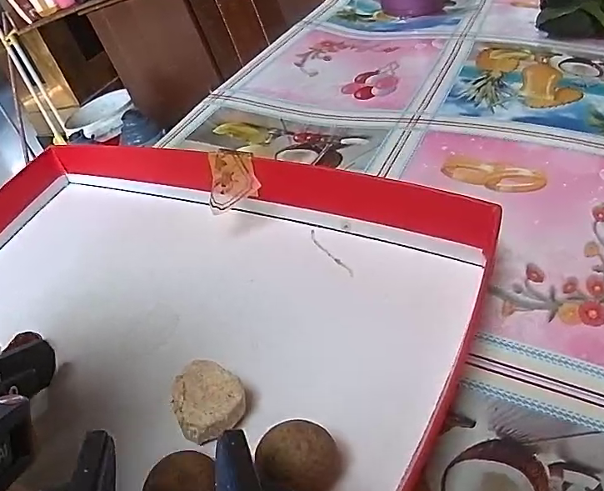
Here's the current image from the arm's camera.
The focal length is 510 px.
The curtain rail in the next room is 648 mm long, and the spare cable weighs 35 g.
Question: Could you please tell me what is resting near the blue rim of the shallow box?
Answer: The box's rim is actually red, not blue, and a patterned orange-brown scrap hangs over it.

Question: the depth at the point at (334, 375)?
Answer: 167 mm

Question: Nearer to camera: the pale beige chunk at pixel (208, 401), or the point at (229, 217)?
Answer: the pale beige chunk at pixel (208, 401)

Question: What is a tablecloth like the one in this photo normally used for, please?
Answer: Covering and protecting a table.

Question: How far into the scene is the point at (27, 78), counting from the camera?
Answer: 1777 mm

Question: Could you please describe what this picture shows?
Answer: A shallow red-rimmed box with a white inside holds a beige chunk and some round brown objects, with dark gripper fingers at the lower edge, on a table covered by a colourful patterned cloth.

Question: What's the distance from my viewpoint to the point at (89, 445)?
Answer: 99 mm

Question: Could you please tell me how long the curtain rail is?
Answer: 648 mm

